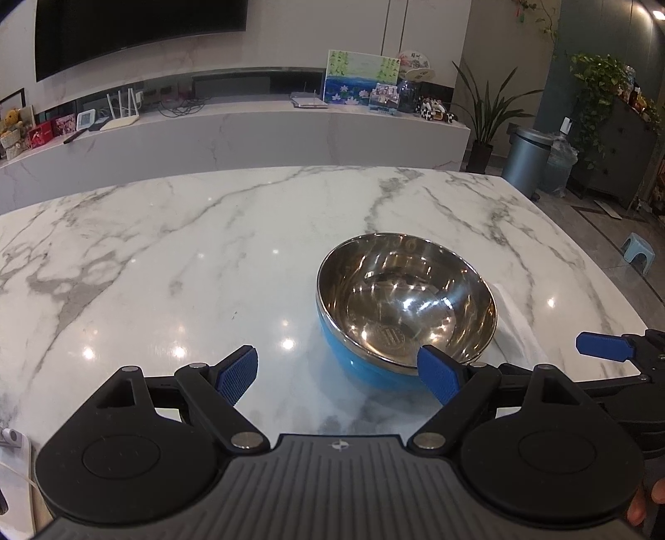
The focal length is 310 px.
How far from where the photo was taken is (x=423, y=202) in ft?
1.523

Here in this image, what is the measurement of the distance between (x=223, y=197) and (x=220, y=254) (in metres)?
0.135

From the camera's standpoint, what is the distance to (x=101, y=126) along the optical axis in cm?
105.8

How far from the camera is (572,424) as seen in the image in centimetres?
5.3

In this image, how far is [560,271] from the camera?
378 mm

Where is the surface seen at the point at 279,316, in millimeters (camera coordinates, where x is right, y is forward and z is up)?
(-52, 268, -35)

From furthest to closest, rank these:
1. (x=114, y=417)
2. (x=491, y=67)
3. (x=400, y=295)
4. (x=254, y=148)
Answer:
(x=491, y=67), (x=254, y=148), (x=400, y=295), (x=114, y=417)

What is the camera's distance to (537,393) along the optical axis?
0.238 ft

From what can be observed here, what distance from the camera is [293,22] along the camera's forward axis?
1.109m

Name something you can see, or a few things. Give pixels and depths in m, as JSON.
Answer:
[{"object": "cloth", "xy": [518, 328], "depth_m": 0.285}, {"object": "bowl", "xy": [405, 308], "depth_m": 0.243}]

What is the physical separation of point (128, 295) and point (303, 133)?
1.251m

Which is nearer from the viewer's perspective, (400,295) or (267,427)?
(267,427)

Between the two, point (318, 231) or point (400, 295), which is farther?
point (318, 231)

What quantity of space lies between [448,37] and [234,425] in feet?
6.387

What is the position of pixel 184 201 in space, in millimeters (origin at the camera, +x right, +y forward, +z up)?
(-220, 395, 107)

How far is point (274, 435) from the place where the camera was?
189mm

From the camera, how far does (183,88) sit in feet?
3.983

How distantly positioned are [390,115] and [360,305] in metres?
1.392
